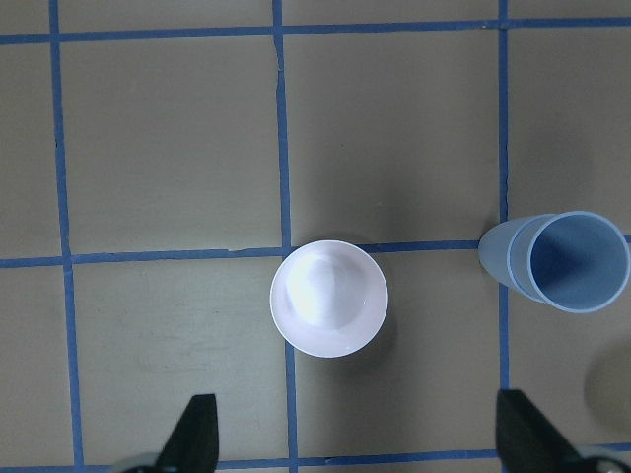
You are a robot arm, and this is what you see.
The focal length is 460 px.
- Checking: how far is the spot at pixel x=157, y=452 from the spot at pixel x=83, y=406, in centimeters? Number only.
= 9.4
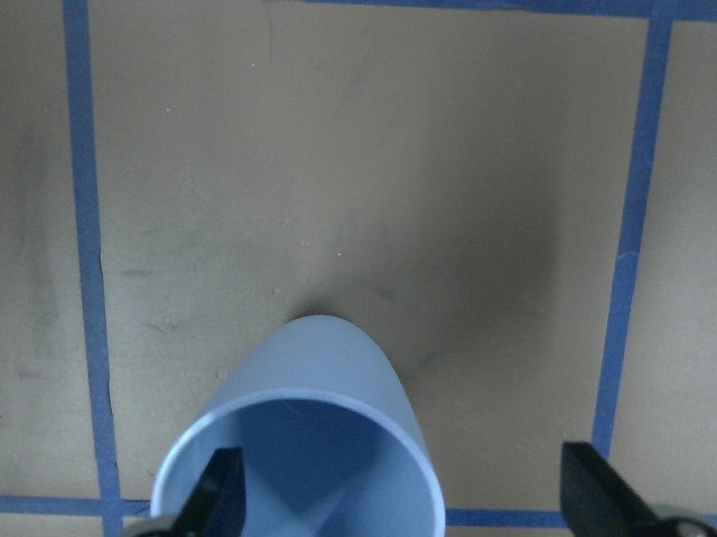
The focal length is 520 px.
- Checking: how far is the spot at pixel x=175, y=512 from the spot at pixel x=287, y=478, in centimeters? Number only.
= 6.5
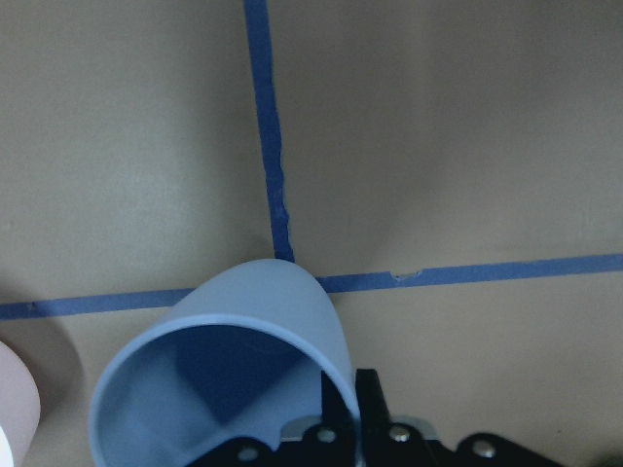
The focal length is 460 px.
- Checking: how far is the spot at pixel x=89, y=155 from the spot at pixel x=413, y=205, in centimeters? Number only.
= 15.8
